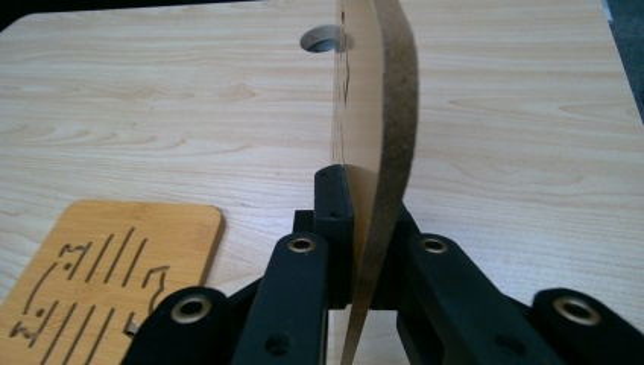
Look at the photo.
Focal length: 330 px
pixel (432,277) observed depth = 0.064 metres
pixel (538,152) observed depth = 0.219 metres
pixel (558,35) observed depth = 0.279 metres
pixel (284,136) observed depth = 0.272 metres
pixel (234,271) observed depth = 0.212 metres
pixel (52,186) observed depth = 0.292 metres
